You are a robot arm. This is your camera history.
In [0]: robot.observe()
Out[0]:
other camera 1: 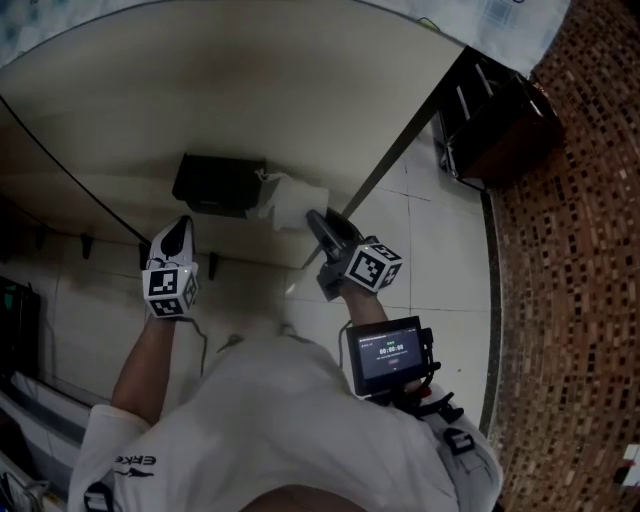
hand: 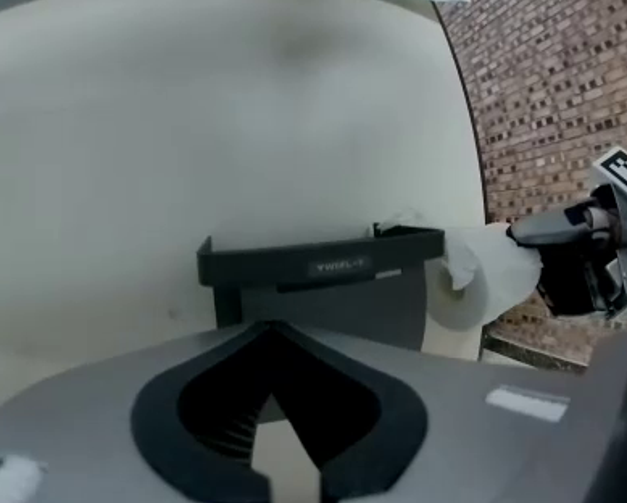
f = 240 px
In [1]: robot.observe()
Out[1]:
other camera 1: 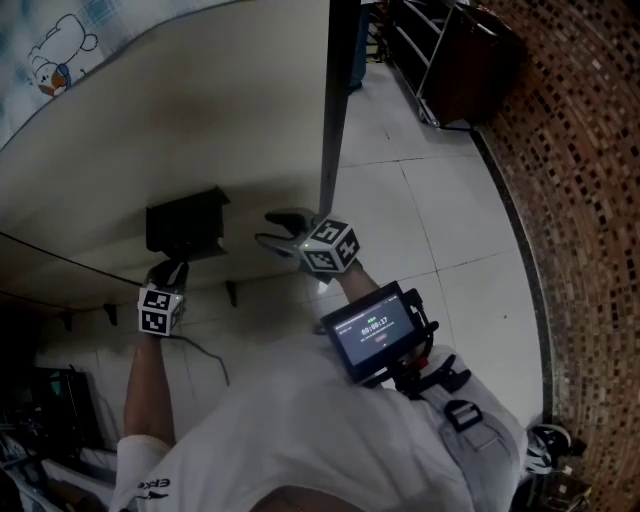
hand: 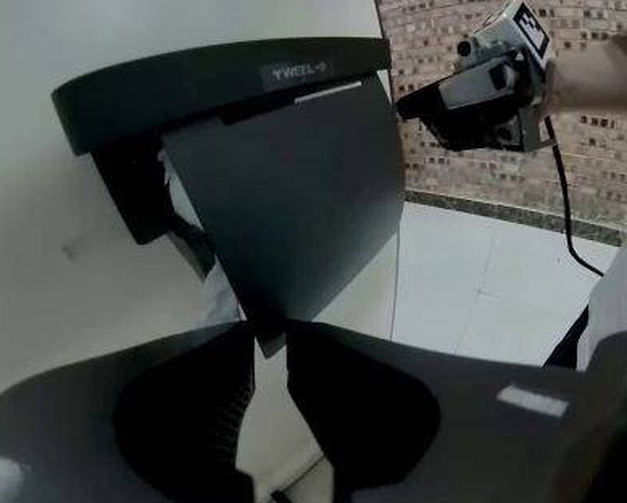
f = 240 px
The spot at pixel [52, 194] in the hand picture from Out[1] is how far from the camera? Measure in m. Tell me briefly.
Somewhere near 0.082 m.
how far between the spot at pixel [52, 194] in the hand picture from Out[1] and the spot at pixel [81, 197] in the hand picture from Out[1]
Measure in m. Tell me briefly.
It comes to 0.017 m.
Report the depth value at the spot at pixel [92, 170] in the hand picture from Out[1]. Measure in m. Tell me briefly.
0.094 m from the camera.
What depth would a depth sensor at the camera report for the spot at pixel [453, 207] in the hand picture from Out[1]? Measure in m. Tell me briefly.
Approximately 1.807 m.
